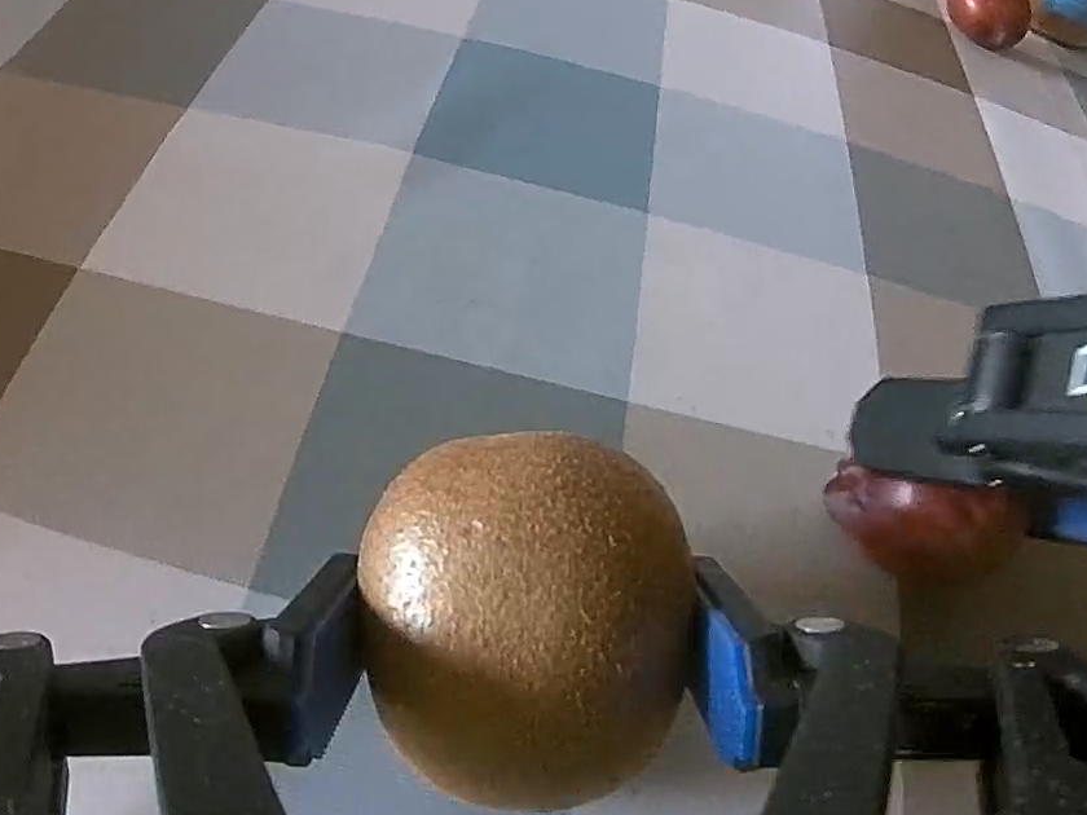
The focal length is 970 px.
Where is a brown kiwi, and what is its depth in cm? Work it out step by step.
Pixel: (522, 564)
Opposite edges: (366, 621), (690, 621)
Apparent span = 690 − 366 = 324 px
True span ≈ 4.2 cm
Depth = focal length × true span ÷ apparent span = 970 × 4.2 ÷ 324 = 12.6 cm
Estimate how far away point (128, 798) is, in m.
0.134
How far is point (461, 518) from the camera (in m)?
0.122
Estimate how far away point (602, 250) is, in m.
0.241
